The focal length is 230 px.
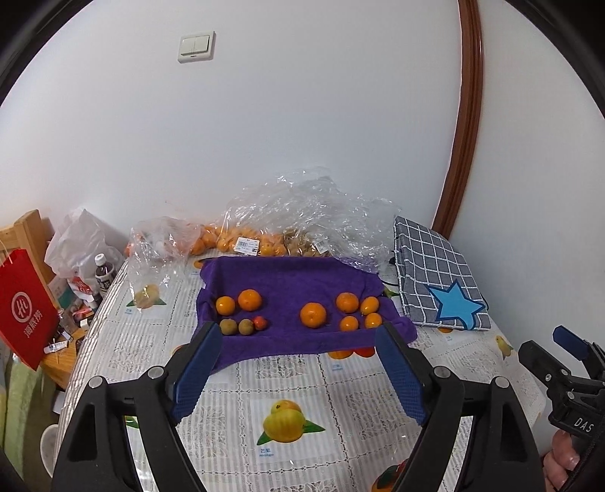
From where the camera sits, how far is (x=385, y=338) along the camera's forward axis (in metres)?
0.105

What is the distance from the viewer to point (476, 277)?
1.936 ft

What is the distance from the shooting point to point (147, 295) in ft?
1.250

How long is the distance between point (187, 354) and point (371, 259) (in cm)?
47.3

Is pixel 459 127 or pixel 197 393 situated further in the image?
pixel 459 127

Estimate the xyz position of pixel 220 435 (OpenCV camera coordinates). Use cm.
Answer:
(-9.8, 21.4, 21.8)

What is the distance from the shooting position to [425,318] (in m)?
0.399

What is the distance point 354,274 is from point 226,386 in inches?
13.57

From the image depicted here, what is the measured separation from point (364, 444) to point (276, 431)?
0.381ft

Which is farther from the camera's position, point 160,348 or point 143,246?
point 143,246

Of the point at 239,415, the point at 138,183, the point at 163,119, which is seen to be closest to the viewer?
the point at 239,415

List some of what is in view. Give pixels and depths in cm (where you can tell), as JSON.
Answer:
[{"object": "purple towel", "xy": [287, 280], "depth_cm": 48.6}, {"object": "red paper bag", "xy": [25, 303]}, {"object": "small red fruit", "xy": [260, 323], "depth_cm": 36.3}]

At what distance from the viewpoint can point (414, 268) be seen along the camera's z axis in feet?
1.665

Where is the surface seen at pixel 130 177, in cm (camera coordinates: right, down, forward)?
(-46.4, -23.5, 48.3)

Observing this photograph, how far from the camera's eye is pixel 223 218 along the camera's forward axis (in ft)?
1.836

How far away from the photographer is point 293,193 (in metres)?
0.557

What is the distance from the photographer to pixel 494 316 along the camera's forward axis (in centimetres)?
50.5

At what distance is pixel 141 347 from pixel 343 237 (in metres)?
0.479
